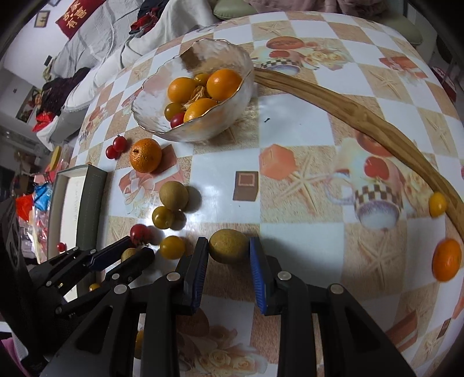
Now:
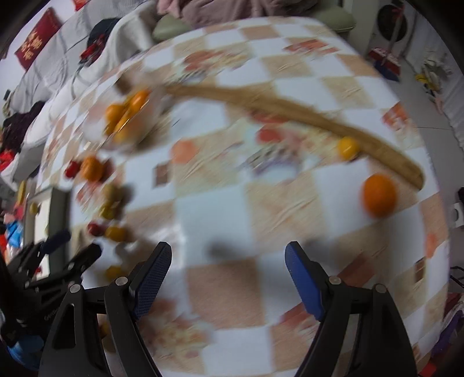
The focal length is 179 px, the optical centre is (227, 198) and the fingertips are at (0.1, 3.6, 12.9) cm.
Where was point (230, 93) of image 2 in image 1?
[336, 100]
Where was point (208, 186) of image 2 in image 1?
[306, 218]
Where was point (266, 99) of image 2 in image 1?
[374, 121]
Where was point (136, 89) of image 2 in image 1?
[208, 65]
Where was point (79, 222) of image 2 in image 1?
[122, 213]
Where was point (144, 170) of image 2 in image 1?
[220, 174]
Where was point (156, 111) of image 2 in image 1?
[245, 101]
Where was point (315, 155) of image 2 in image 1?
[410, 204]
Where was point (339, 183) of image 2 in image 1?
[422, 239]
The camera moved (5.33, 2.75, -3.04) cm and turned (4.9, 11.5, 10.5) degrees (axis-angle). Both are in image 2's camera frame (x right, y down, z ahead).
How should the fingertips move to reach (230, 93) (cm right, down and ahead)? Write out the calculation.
In image 1: (336, 100)
Lens distortion: too large to triangulate
Estimated depth: about 17.6 cm
Right of the camera: about 0.3 cm
Down from the camera: about -11.8 cm
Offset = (right, down, depth) - fingertips = (0.3, -11.8, 17.6) - (0.1, 3.6, 12.9) = (0.2, -15.4, 4.7) cm
If I closed now, would that point be between the fingertips? no
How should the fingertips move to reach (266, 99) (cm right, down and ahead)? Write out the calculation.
In image 1: (374, 121)
Lens distortion: too large to triangulate
Estimated depth: about 16.5 cm
Right of the camera: about 4.1 cm
Down from the camera: about -10.4 cm
Offset = (right, down, depth) - fingertips = (4.1, -10.4, 16.5) - (0.1, 3.6, 12.9) = (4.0, -14.0, 3.6) cm
If I closed now, would that point be between the fingertips? no
